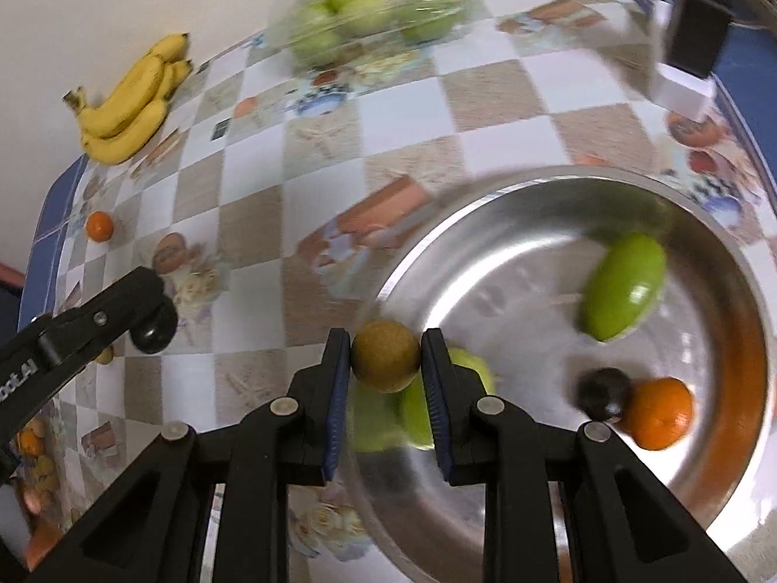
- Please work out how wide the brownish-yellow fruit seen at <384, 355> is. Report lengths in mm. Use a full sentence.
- In reality, the brownish-yellow fruit seen at <384, 355> is 25 millimetres wide.
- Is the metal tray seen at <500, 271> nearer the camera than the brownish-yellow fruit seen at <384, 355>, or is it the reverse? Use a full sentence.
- Between the metal tray seen at <500, 271> and the brownish-yellow fruit seen at <384, 355>, the lens is nearest to the brownish-yellow fruit.
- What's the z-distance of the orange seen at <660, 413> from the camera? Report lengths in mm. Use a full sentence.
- The distance between the lens and the orange seen at <660, 413> is 109 millimetres.
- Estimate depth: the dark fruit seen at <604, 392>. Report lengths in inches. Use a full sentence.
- Seen from the camera, the dark fruit seen at <604, 392> lies at a depth of 5.1 inches.
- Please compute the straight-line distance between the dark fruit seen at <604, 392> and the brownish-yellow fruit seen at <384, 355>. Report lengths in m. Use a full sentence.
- The direct distance between the dark fruit seen at <604, 392> and the brownish-yellow fruit seen at <384, 355> works out to 0.107 metres.
